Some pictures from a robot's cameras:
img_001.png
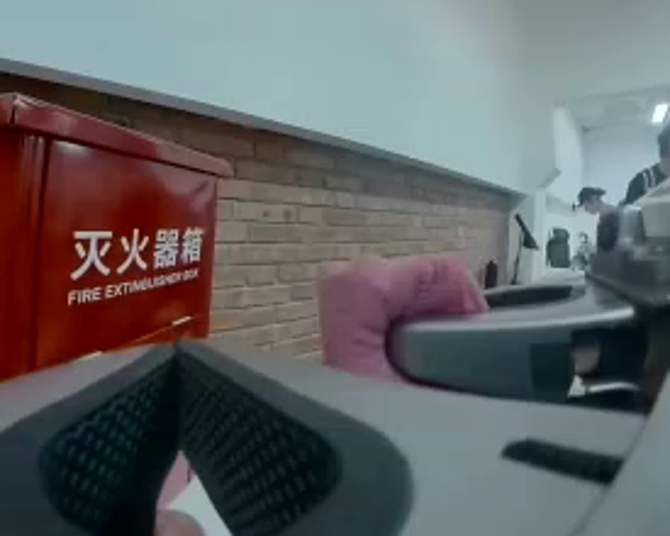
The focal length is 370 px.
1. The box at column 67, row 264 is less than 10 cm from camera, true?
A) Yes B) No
B) No
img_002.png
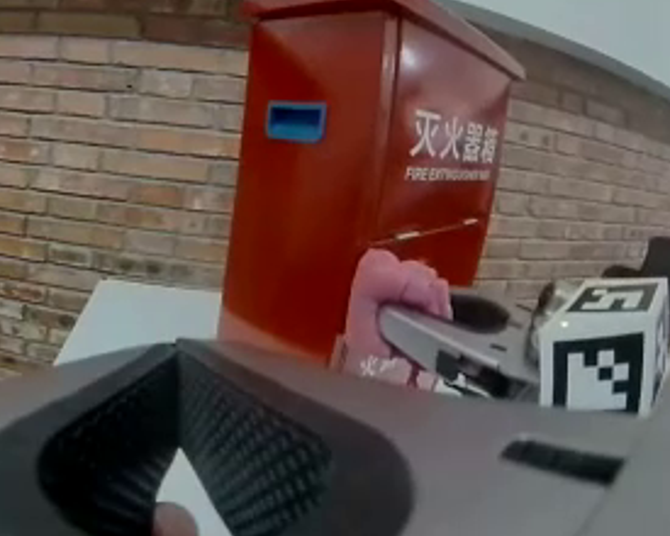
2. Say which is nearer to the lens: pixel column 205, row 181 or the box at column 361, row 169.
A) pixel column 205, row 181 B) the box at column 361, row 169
B) the box at column 361, row 169
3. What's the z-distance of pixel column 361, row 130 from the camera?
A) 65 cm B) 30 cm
B) 30 cm
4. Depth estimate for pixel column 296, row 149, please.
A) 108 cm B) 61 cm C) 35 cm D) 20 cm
C) 35 cm
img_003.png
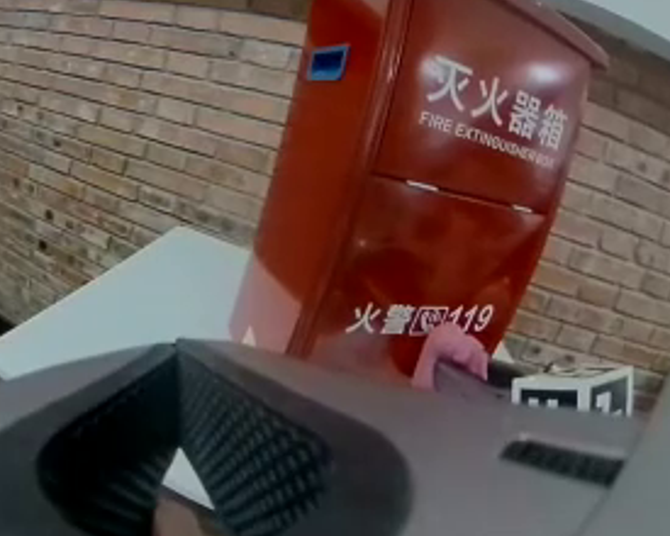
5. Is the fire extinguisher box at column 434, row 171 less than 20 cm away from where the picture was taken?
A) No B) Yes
A) No
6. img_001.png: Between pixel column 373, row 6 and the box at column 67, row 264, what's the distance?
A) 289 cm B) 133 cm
B) 133 cm
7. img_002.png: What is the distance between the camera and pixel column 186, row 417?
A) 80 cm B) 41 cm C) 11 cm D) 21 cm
C) 11 cm
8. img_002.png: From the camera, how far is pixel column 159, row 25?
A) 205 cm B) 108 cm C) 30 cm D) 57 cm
D) 57 cm
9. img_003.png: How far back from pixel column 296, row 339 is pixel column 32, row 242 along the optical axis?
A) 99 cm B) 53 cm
B) 53 cm
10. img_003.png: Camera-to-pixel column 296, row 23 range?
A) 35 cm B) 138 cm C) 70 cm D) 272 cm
C) 70 cm
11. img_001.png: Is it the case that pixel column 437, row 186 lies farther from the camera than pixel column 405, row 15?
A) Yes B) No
A) Yes
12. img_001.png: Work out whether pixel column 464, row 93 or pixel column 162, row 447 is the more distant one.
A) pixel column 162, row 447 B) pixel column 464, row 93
B) pixel column 464, row 93
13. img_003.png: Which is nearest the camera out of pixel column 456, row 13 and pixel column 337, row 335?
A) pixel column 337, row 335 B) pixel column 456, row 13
B) pixel column 456, row 13
